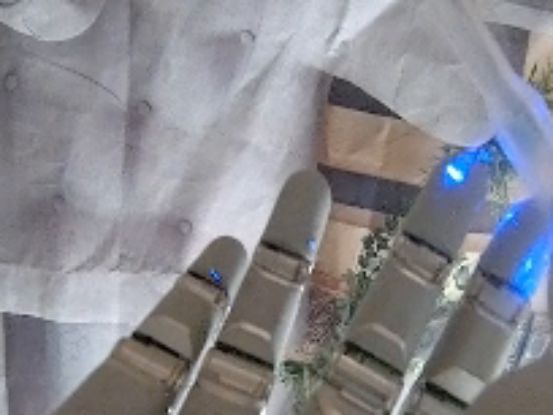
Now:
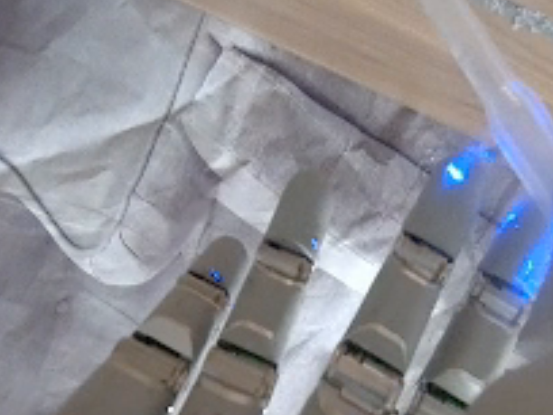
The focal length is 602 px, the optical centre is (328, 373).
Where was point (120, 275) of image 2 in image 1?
[59, 27]
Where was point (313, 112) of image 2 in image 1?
out of view
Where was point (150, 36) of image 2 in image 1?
out of view
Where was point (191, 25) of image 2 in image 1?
out of view
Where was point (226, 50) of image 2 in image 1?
out of view
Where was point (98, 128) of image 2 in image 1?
out of view
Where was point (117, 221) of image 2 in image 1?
out of view
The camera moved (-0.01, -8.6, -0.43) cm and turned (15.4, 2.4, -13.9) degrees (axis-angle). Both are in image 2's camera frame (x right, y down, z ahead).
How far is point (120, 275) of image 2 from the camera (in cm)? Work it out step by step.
Match in image 1: (59, 27)
Lens distortion: small, but non-square pixels can throw off triangulation
Depth by eye ≈ 53.2 cm
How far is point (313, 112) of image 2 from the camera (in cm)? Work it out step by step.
Match in image 1: out of view, so can't triangulate
Depth by eye ≈ 52.6 cm
